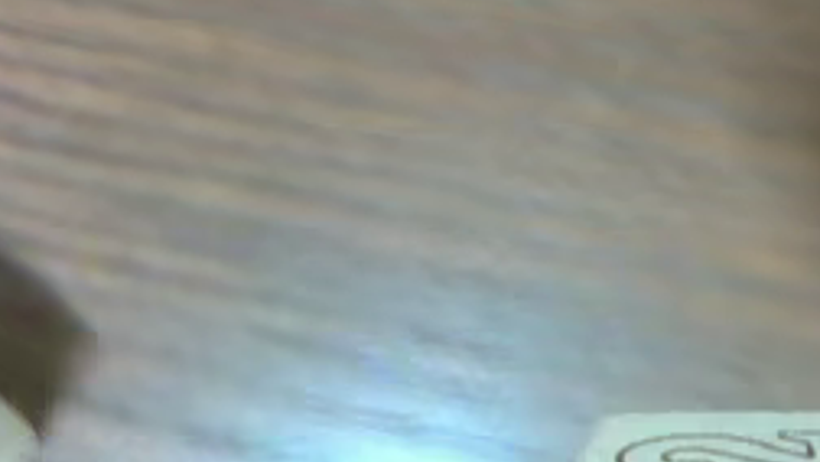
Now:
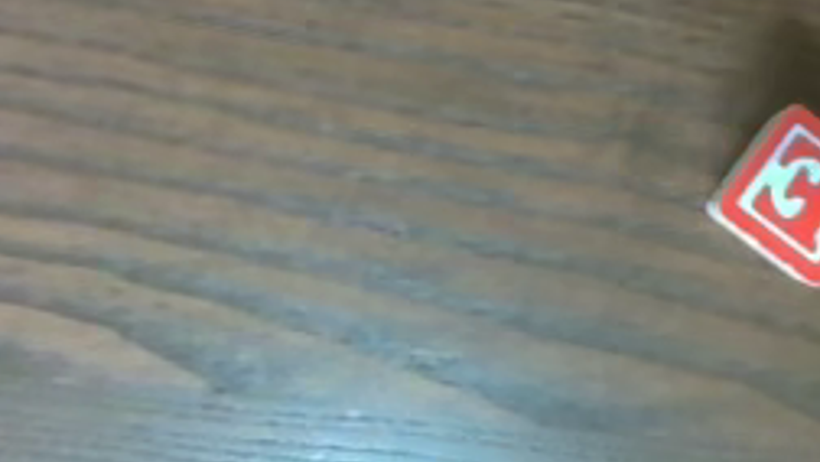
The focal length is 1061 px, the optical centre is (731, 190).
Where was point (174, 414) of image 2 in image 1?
out of view
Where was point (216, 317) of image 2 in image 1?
out of view
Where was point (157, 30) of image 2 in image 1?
out of view
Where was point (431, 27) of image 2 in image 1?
out of view
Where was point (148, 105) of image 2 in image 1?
out of view
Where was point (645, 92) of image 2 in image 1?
out of view
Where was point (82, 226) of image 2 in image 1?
out of view
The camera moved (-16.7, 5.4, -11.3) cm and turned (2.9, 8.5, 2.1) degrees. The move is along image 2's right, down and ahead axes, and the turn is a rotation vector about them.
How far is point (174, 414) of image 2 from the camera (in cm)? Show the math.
Match in image 1: out of view, so can't triangulate
Estimated depth ~ 24.6 cm
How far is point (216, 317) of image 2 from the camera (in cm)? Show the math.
Match in image 1: out of view, so can't triangulate
Estimated depth ~ 24.7 cm
